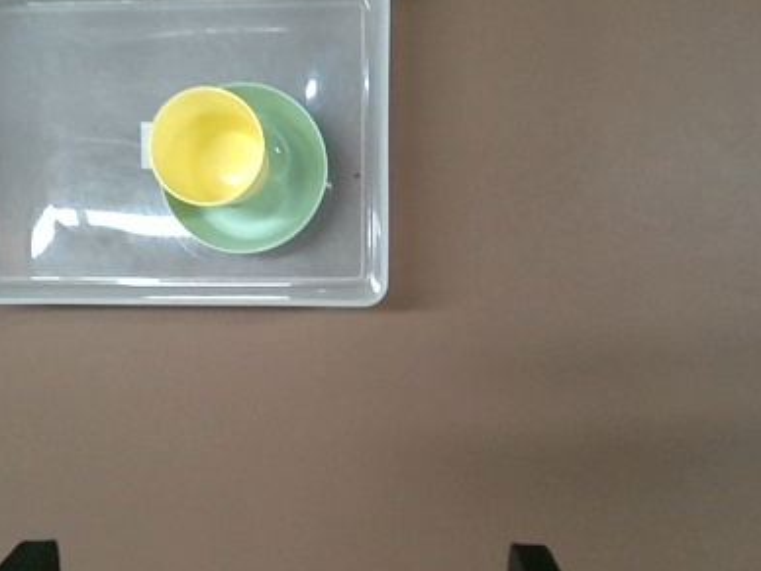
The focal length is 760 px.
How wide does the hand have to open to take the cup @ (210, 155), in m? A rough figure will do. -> 0.08 m
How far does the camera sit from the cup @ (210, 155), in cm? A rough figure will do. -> 52 cm
